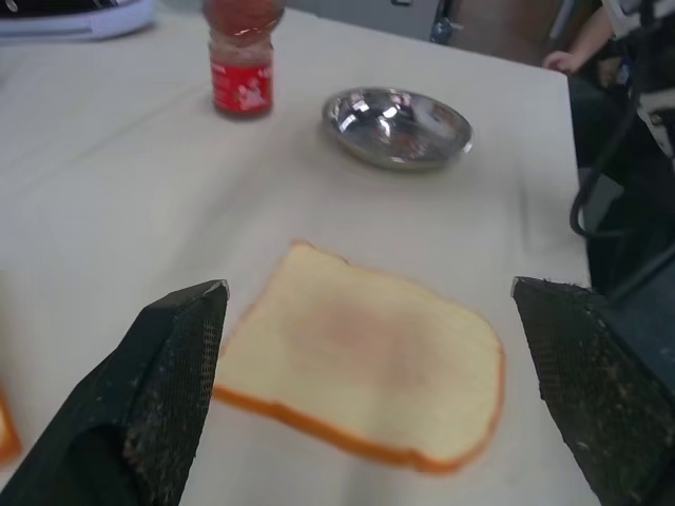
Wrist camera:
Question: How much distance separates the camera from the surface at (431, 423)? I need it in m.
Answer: 0.183

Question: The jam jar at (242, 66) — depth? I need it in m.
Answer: 0.352

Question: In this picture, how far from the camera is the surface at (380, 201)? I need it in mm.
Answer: 321

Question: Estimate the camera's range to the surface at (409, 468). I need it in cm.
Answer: 17.9

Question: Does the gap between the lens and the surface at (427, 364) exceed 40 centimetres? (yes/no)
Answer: No.

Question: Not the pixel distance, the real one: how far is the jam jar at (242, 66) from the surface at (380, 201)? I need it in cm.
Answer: 16.9

